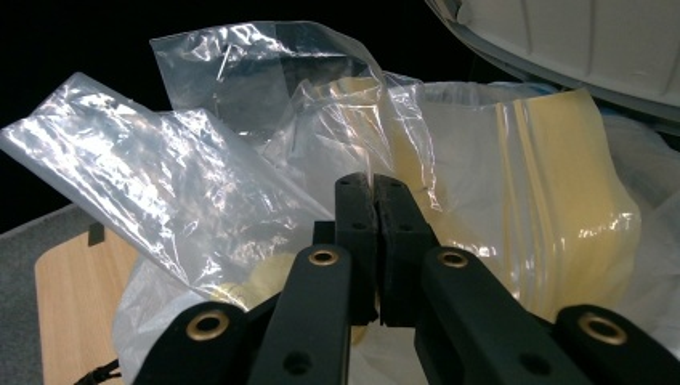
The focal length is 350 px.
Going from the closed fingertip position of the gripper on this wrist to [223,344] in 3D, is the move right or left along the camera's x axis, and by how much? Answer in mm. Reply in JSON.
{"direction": "left", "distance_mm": 26}

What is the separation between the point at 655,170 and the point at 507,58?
0.310ft

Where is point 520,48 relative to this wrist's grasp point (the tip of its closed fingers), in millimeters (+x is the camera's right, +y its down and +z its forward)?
(92, -87, 81)

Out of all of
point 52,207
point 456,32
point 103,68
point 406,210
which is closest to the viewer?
point 406,210

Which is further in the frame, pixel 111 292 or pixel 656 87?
pixel 111 292

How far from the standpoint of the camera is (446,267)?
7.0 centimetres

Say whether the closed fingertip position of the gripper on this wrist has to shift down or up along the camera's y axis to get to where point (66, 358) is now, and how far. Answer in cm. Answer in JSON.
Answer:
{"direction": "down", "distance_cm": 17.2}

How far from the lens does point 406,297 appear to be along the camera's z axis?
0.082 meters

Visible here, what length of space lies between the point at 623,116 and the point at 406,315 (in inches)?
6.60

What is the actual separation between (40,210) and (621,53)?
170.7 cm

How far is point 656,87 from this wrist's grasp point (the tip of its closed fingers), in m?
0.145

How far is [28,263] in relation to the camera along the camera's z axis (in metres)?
1.301

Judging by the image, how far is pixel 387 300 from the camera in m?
0.082

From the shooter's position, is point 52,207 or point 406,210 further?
point 52,207

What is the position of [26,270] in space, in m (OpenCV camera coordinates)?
(-1.159, 0.289, 1.282)

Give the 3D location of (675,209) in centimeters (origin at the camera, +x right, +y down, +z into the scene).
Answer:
(14.4, 0.7, 14.8)

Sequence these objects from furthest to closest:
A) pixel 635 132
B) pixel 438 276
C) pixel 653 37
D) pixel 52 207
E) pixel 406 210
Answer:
pixel 52 207, pixel 635 132, pixel 653 37, pixel 406 210, pixel 438 276

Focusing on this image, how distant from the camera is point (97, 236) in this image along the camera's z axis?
49.7 centimetres

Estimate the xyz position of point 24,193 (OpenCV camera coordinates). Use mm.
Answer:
(-1124, 4, 1236)

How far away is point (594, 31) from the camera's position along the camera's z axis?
0.491 ft

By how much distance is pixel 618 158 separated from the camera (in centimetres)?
17.4

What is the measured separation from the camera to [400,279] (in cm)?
8.1

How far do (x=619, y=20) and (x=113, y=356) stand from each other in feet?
1.592

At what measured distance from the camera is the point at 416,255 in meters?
0.080

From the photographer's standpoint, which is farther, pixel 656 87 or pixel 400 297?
pixel 656 87

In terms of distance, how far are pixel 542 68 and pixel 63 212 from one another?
1.817m

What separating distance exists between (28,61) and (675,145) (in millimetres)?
1337
